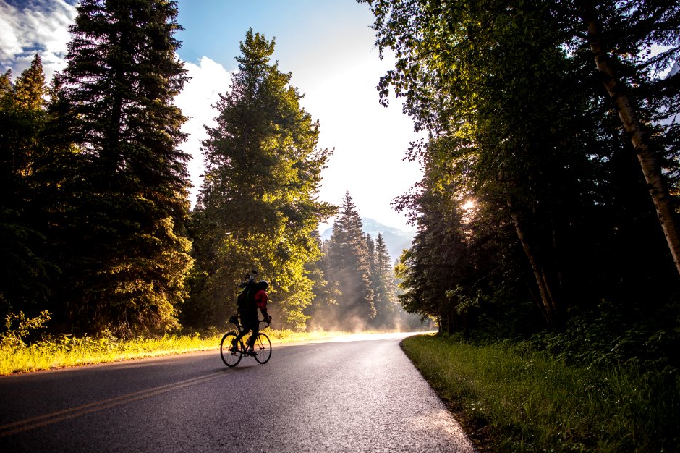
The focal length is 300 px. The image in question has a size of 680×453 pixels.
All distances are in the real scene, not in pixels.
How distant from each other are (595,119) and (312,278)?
38304 millimetres

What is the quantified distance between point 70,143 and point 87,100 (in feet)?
5.82

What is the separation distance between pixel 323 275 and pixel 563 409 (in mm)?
44538

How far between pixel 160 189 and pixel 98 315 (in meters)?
5.16

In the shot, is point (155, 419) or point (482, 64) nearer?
point (155, 419)

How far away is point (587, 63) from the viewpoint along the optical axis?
6.45 m

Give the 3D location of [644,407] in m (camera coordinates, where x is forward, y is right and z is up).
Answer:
(3.19, 3.28, -1.95)

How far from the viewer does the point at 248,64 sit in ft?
65.8

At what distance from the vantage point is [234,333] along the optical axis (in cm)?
773

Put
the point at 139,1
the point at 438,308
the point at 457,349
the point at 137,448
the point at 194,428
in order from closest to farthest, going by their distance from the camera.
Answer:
1. the point at 137,448
2. the point at 194,428
3. the point at 457,349
4. the point at 139,1
5. the point at 438,308

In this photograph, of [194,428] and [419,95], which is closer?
[194,428]

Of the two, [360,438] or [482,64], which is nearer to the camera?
[360,438]

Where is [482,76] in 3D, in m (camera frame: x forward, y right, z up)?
(6.14, 2.91, 3.07)

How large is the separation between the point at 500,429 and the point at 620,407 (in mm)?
1507

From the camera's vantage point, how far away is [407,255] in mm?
17541

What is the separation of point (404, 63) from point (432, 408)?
5899 mm

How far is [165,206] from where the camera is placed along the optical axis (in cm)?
1257

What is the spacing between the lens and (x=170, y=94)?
1350 centimetres

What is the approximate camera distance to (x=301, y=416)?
3560mm

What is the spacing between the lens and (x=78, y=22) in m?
11.8

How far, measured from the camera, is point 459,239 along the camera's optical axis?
46.0 ft

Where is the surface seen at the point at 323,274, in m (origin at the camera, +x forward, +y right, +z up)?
(47.25, -2.53, -7.59)

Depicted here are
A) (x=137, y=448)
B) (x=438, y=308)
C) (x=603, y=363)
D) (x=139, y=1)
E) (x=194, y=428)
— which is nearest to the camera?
(x=137, y=448)
